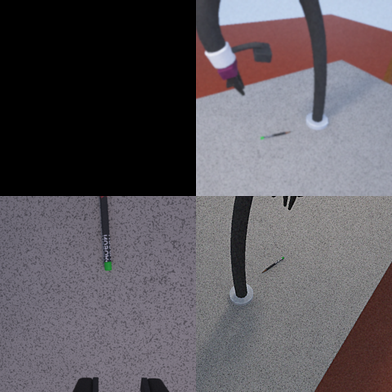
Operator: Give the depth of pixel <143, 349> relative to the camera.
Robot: Roughly 351 mm.
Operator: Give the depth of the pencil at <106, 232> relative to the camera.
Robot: Roughly 325 mm.
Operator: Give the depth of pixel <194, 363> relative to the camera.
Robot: Roughly 342 mm.
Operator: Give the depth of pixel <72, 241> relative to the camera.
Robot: Roughly 343 mm.
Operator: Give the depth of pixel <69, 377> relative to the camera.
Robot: Roughly 378 mm.
